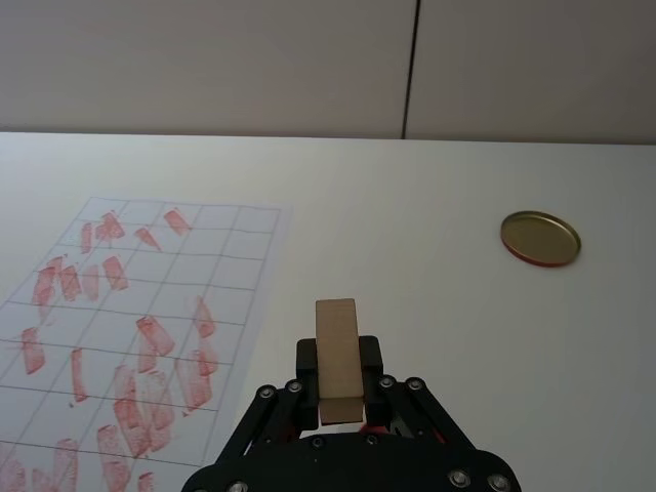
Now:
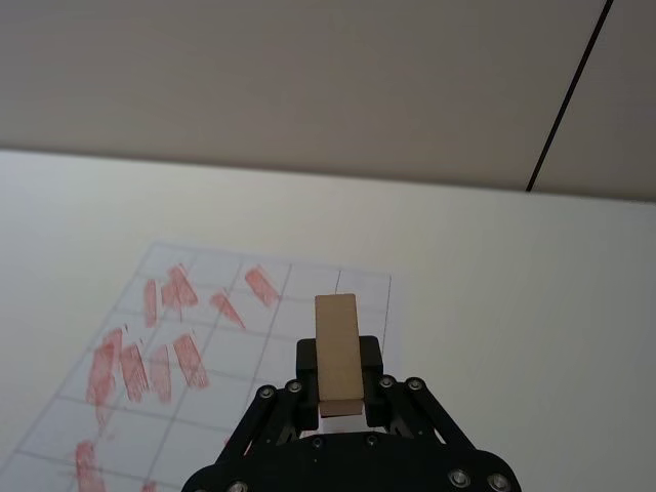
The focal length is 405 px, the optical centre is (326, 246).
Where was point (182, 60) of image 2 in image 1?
[112, 54]
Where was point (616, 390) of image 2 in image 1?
[436, 272]
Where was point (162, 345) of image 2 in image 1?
[93, 265]
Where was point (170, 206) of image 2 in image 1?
[107, 171]
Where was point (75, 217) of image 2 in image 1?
[27, 183]
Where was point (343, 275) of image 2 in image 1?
[242, 211]
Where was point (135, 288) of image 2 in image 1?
[75, 228]
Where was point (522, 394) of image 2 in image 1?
[366, 279]
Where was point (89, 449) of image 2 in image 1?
[33, 332]
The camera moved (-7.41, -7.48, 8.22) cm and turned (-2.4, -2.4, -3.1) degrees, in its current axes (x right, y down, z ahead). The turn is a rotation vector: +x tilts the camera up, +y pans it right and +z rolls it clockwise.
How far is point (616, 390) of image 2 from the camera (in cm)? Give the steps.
Same point in image 1: (436, 272)
Lens distortion: small
Corrected for the turn = (436, 272) rotated by (2.4, 2.4, 3.1) degrees = (453, 262)
Parallax in x = 453 − 616 = -163 px
Pixels from centre = 453 − 326 = 127 px
Depth = (focal length × move right − pixels from centre × move ahead) ÷ parallax = (405 × (-7.41) − 127 × 8.22) ÷ (-163) = (-3001.05 − 1043.94) ÷ (-163) = -4044.99 ÷ (-163) = 24.8 cm
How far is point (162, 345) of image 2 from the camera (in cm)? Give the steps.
Same point in image 1: (93, 265)
Lens distortion: small
Corrected for the turn = (93, 265) rotated by (2.4, 2.4, 3.1) degrees = (115, 236)
Parallax in y = 236 − 345 = -109 px
Pixels from centre = 236 − 246 = -10 px
Depth = (focal length × move down − pixels from centre × move ahead) ÷ parallax = (405 × (-7.48) − (-10) × 8.22) ÷ (-109) = (-3029.4 − (-82.2)) ÷ (-109) = -2947.2 ÷ (-109) = 27.0 cm
